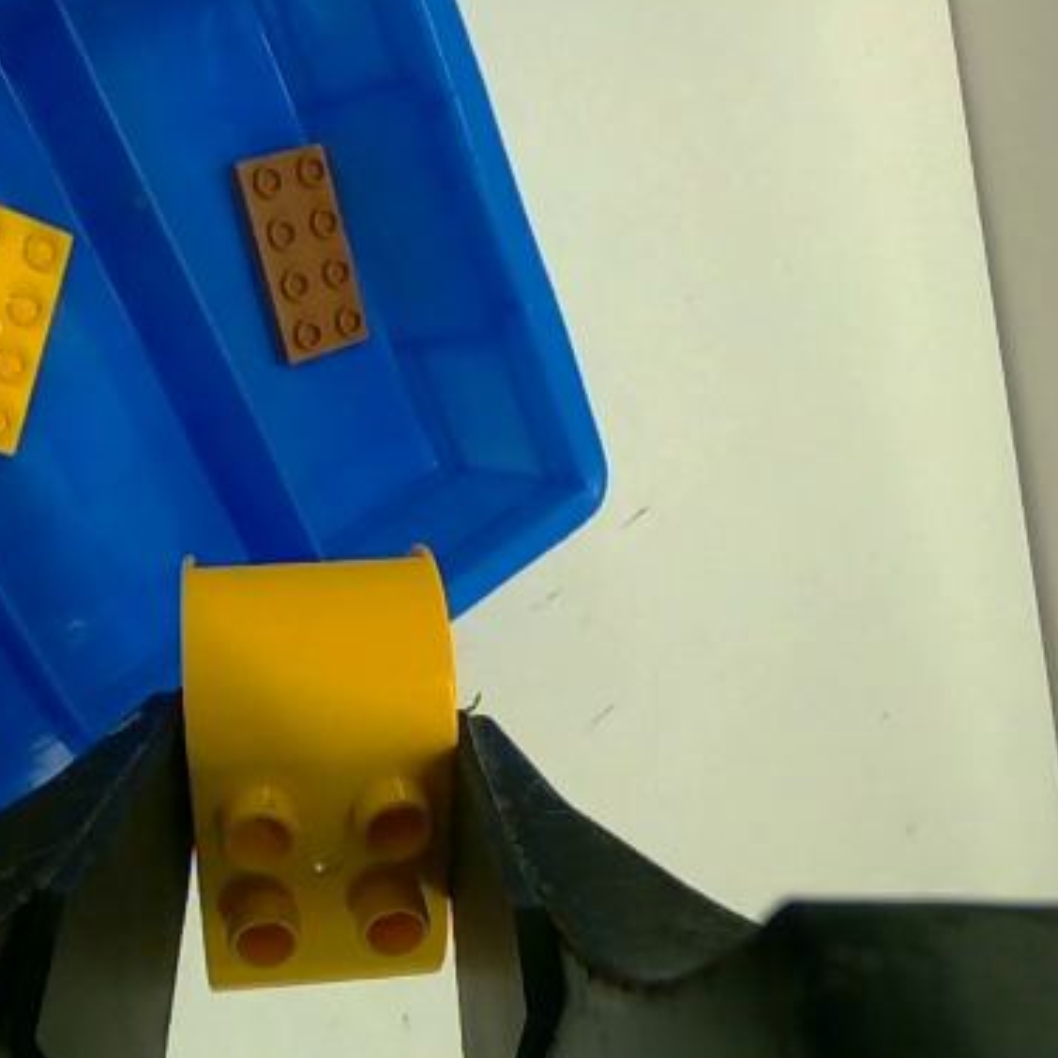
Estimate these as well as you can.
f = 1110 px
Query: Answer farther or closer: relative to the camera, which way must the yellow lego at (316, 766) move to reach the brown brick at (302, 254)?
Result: Farther.
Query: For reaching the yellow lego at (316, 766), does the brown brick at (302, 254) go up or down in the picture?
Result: Down.
